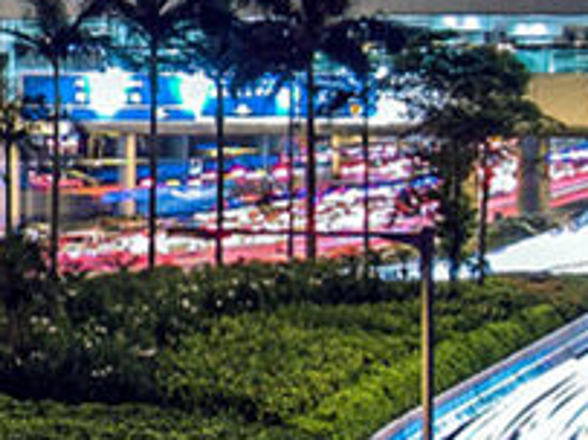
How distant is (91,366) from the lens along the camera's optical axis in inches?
1882

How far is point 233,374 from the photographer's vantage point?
161ft

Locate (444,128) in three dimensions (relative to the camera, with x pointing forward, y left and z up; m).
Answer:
(76.50, -2.20, 1.41)

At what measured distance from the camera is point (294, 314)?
60951mm

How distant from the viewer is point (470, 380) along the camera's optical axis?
5562 cm

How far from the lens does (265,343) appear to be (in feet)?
178

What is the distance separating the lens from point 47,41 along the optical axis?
77.0 meters

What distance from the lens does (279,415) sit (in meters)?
45.4

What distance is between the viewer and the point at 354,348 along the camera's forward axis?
5510cm

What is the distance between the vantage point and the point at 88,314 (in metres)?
53.3
